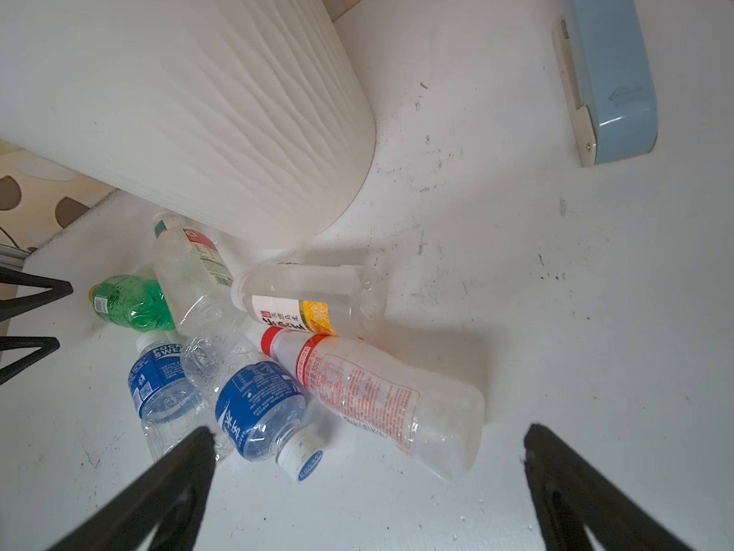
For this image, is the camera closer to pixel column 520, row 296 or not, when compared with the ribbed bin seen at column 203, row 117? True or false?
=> false
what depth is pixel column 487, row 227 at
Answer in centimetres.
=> 26.5
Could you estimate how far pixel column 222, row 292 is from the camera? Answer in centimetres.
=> 31.9
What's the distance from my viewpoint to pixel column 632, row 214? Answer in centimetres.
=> 22.2
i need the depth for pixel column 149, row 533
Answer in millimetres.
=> 71
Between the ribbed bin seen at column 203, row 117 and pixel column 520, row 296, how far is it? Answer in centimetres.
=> 24.9
